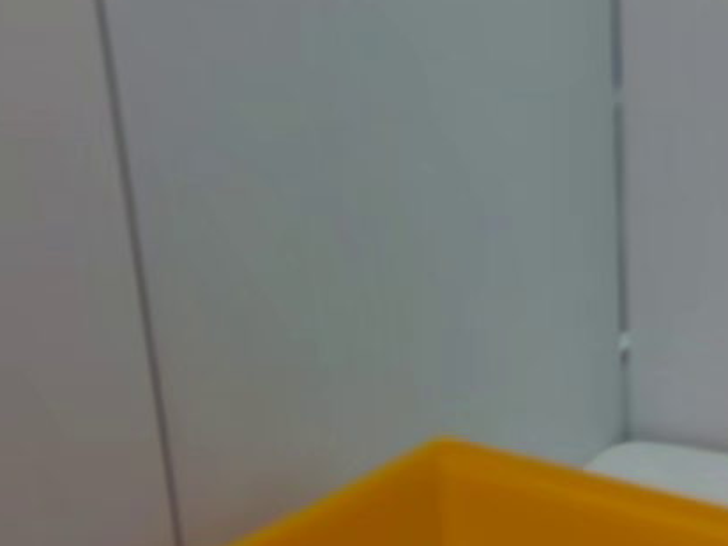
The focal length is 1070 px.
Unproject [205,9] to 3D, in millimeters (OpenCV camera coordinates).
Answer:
(-61, -101, 415)

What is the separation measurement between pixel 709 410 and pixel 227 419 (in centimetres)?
38.0

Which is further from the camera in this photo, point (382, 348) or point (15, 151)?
point (382, 348)

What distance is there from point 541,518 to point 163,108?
0.209 meters

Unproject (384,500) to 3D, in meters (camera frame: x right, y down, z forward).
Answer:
(0.008, 0.088, 0.413)

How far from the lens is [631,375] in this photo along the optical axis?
727mm

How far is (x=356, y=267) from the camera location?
1.647 ft

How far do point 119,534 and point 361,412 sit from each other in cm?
14.9

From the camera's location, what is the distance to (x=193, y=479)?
16.85 inches

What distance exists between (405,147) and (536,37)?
0.136 m

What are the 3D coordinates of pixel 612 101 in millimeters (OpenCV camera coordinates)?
(154, -107, 693)

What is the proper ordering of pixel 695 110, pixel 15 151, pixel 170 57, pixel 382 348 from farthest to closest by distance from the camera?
pixel 695 110 → pixel 382 348 → pixel 170 57 → pixel 15 151

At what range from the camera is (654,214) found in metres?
0.695

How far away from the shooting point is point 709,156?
668 millimetres

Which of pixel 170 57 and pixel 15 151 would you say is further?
pixel 170 57

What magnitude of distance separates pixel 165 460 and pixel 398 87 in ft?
0.696

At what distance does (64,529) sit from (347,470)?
0.530ft

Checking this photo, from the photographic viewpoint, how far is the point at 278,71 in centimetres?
45.0

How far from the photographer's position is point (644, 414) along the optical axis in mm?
728

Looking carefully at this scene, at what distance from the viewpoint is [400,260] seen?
530 millimetres

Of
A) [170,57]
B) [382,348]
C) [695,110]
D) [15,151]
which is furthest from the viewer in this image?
[695,110]

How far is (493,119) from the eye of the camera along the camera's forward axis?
58.6 cm

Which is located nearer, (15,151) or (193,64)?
(15,151)
